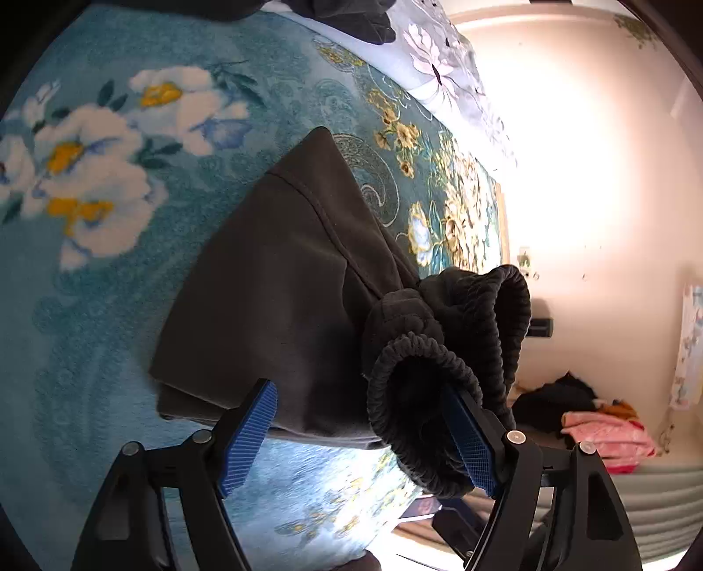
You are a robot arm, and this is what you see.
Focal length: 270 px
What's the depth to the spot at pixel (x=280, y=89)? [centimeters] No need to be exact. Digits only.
18

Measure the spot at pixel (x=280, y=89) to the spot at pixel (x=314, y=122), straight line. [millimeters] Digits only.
49

